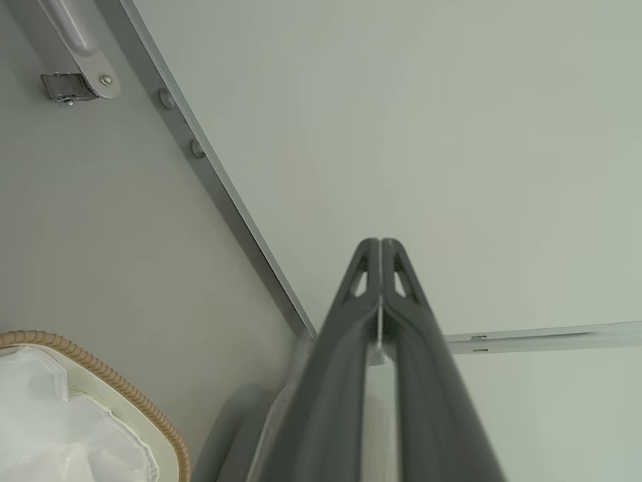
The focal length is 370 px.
Input: What's the camera's distance to the surface at [322, 74], in cm? Tell me briefly.
Output: Depth: 53.5 cm.
Input: depth of the pale wall panel @ [526, 122]
In cm, please. Tell me briefly.
Output: Roughly 48.8 cm from the viewpoint.
Input: Under 20 cm from the camera, the surface at [75, 26]?
Output: No
Input: Depth to the surface at [518, 186], please. In cm, please. Tell me briefly.
Output: Approximately 55.3 cm.
Input: Given the surface at [515, 113] and the surface at [0, 467], return the one closer to the camera. Tell me briefly.
Output: The surface at [0, 467], I think.
Input: ok so the surface at [578, 317] and the surface at [256, 375], which one is further away from the camera in this shot
Tell me briefly.
Output: Looks like the surface at [256, 375].
Input: What is the direct line distance between the surface at [578, 317] and the pale wall panel @ [526, 122], in cm? Answer in a sentence.
Output: They're about 45.5 cm apart.
